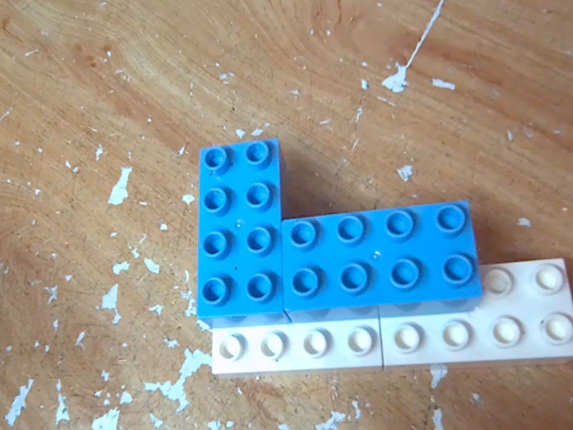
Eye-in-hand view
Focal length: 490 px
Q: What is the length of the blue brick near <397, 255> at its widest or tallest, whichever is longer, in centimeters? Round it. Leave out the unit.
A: 6
